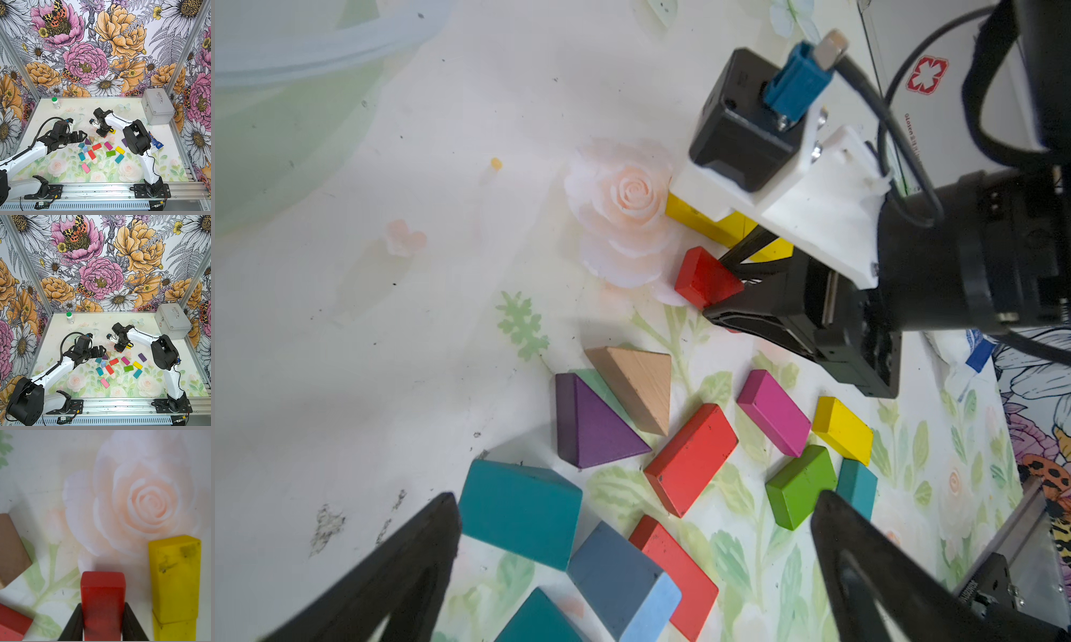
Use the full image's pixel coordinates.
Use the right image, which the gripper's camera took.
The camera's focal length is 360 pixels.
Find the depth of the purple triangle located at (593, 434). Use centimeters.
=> ~17.3 centimeters
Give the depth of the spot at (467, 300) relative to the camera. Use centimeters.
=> ~17.8 centimeters
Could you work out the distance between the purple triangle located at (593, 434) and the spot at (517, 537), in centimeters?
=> ~5.0 centimeters
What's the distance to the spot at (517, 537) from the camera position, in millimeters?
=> ~156 millimeters
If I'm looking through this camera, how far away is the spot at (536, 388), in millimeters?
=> ~191 millimeters
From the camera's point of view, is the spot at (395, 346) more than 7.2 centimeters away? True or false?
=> true
